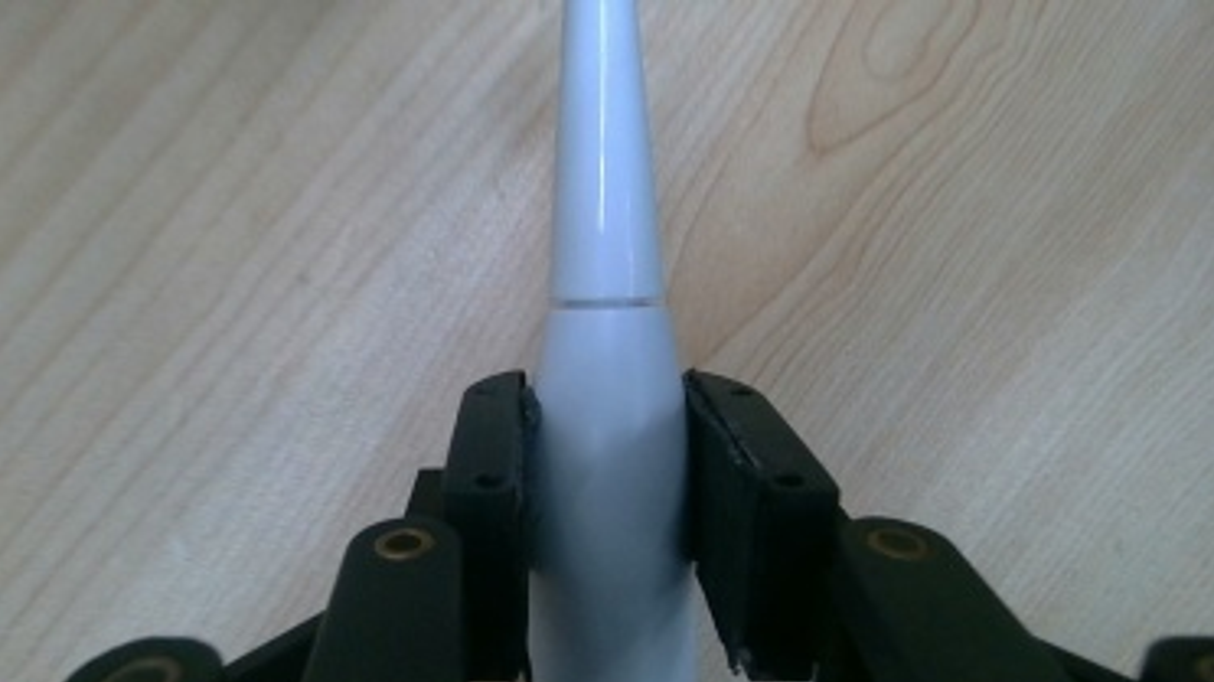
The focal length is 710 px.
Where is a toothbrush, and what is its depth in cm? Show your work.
Pixel: (611, 641)
Edges: (540, 391), (680, 391)
Apparent size = 680 - 540 = 140 px
Physical size ≈ 1.8 cm
Depth = focal length × physical size / apparent size = 710 × 1.8 / 140 = 9.1 cm
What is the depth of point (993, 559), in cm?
13.4
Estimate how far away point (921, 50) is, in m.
0.136
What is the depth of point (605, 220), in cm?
8.9
